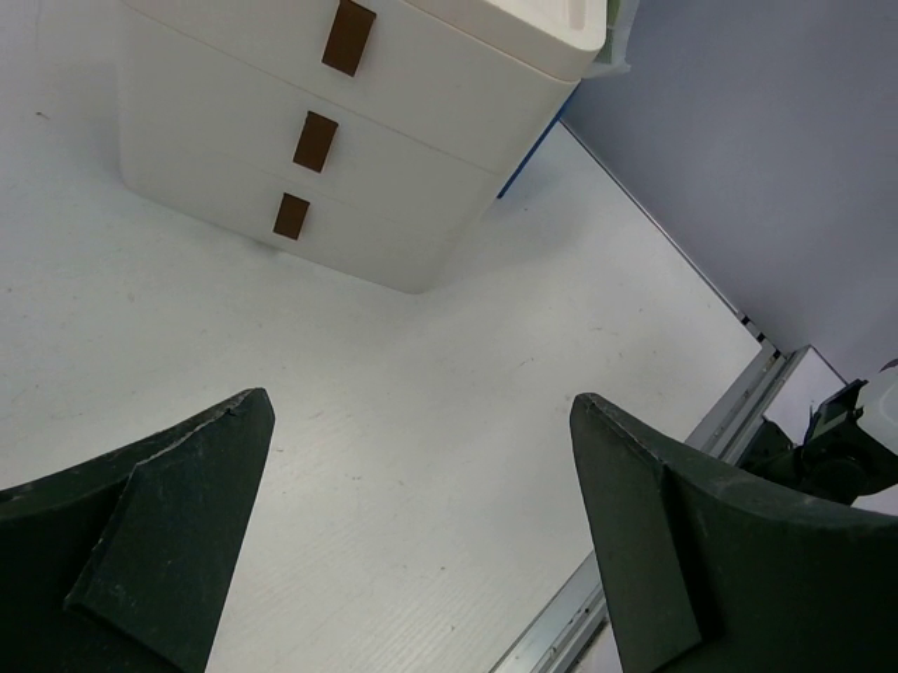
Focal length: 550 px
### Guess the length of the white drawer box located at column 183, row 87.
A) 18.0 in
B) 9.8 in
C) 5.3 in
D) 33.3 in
B) 9.8 in

